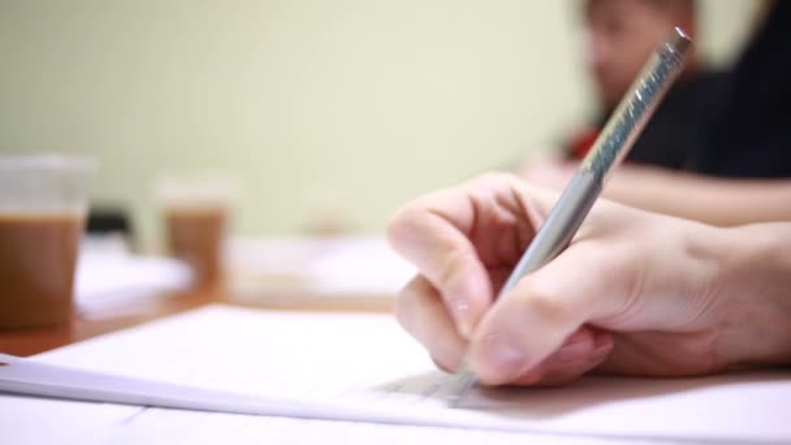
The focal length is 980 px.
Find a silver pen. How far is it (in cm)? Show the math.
Pixel: (593, 173)
Endpoints: (448, 402), (684, 33)
Span in pixels = sqrt((684 - 448)^2 + (402 - 33)^2) = 438 px
Physical span: about 13.3 cm
Depth = focal length * physical span / span in pixels = 980 * 13.3 / 438 = 29.8 cm
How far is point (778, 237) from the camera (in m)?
0.316
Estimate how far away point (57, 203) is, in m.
0.438
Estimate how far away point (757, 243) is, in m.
0.316
